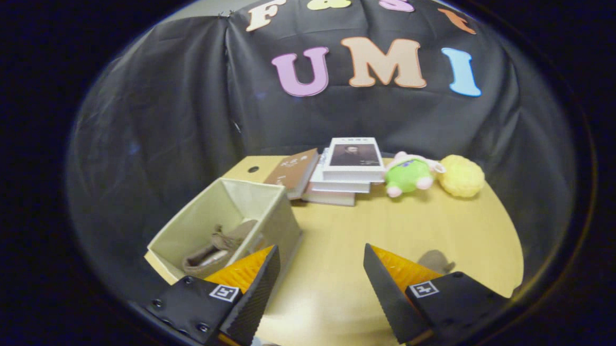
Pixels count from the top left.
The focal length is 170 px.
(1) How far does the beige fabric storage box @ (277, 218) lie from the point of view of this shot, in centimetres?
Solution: 28.7 cm
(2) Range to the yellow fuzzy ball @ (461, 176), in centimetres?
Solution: 35.2 cm
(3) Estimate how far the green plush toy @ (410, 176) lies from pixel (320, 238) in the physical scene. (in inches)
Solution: 11.1 in
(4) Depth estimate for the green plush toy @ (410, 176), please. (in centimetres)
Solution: 38.0 cm
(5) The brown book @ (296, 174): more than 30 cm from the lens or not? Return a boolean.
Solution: True
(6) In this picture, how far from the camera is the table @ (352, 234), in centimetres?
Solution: 36.2 cm
